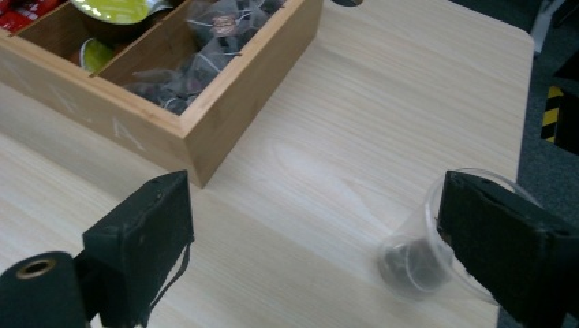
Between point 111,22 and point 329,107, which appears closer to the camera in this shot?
point 111,22

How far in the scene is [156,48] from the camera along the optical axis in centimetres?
23.3

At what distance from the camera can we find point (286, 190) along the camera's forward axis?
0.25 m

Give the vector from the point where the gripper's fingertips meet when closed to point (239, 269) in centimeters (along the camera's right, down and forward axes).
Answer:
(-4.5, 7.1, 10.3)

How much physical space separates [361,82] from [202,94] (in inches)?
7.50

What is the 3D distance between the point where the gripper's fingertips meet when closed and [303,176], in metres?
0.15

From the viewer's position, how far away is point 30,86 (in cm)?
24.1

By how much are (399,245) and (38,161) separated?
0.28m

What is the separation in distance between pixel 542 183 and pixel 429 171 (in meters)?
1.17

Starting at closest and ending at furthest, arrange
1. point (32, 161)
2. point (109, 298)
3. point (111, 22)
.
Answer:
point (109, 298)
point (111, 22)
point (32, 161)

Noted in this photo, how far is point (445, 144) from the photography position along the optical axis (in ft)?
0.96

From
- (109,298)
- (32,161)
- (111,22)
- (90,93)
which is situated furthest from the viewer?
(32,161)

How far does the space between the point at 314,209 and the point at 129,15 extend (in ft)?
0.69

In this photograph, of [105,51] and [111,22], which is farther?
[105,51]

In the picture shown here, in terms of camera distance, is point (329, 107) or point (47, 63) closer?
point (47, 63)

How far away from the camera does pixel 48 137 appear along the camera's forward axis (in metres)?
0.25

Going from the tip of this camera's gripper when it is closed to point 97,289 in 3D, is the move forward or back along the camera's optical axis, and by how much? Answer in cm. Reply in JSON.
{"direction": "back", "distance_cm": 5.2}

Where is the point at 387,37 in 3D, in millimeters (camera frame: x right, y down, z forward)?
(121, -156, 365)

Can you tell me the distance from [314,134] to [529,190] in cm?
118.0

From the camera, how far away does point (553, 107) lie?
1.30 m

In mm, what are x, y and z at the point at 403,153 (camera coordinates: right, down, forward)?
(109, -9, 281)

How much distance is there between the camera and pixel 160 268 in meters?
0.07

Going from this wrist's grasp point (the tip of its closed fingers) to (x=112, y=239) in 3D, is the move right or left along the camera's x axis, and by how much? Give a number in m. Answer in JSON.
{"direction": "left", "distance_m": 0.044}

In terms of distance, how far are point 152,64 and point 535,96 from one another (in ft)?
5.47

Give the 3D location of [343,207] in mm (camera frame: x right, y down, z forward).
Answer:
(45, 36, 248)

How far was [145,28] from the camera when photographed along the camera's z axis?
0.25 meters

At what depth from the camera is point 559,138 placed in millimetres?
1208
